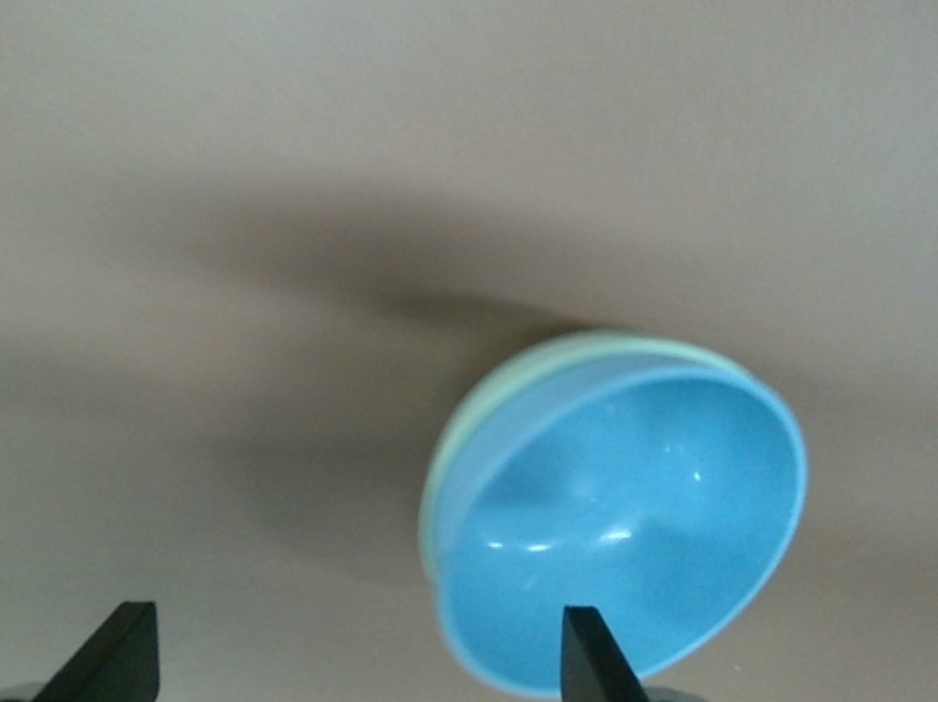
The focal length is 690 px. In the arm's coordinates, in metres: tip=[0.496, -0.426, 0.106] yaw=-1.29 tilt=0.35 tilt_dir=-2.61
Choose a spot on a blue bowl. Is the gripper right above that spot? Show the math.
Blue bowl: pixel (618, 473)
Spot straight below the gripper: (351, 402)
Gap right in the picture ≈ 0.100 m
Gap up in the picture ≈ -0.024 m
Picture right, in the arm's axes = (cos(yaw), sin(yaw)) = (cos(-1.29), sin(-1.29)) = (0.277, -0.961)
Picture up, in the arm's axes = (-sin(yaw), cos(yaw)) = (0.961, 0.277)
Move = gap right · picture right + gap up · picture up = 0.100 · (0.277, -0.961) + (-0.024) · (0.961, 0.277) = (0.005, -0.103) m
Goal = tip + move = (0.496, -0.426) + (0.005, -0.103) = (0.501, -0.529) m
Length of the move = √(0.005² + (-0.103)²) = 0.103 m
Lined up (within 0.02 m)? 0.103 ≥ 0.02, so no
